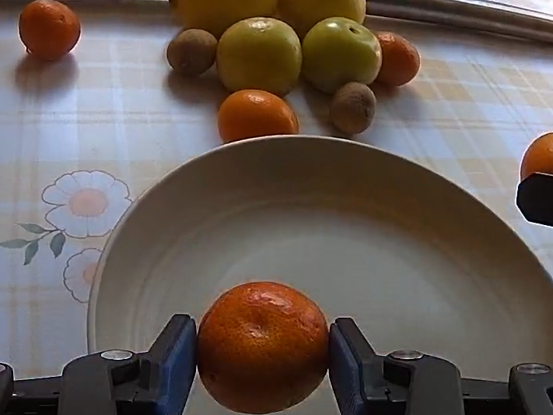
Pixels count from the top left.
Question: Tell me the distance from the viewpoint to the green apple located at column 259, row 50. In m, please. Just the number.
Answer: 0.296

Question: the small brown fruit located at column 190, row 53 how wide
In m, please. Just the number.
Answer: 0.028

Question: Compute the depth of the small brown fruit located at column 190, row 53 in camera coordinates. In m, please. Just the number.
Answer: 0.314

